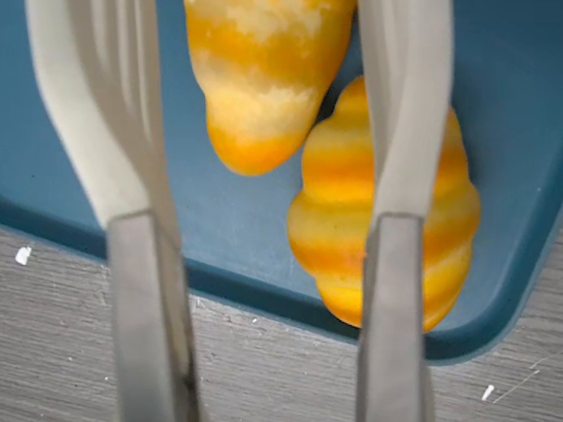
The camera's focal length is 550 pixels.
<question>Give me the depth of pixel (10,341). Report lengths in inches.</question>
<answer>Roughly 11.6 inches from the viewpoint.</answer>
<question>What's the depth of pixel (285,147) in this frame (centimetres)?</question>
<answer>It's roughly 20.4 centimetres from the lens.</answer>
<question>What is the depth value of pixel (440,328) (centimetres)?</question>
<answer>Pixel (440,328) sits about 23.0 centimetres away.</answer>
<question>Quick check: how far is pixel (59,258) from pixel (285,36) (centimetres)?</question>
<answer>It's about 16.1 centimetres.</answer>
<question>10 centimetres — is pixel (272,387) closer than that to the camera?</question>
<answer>no</answer>
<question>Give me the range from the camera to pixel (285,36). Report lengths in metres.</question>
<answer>It's about 0.185 metres away.</answer>
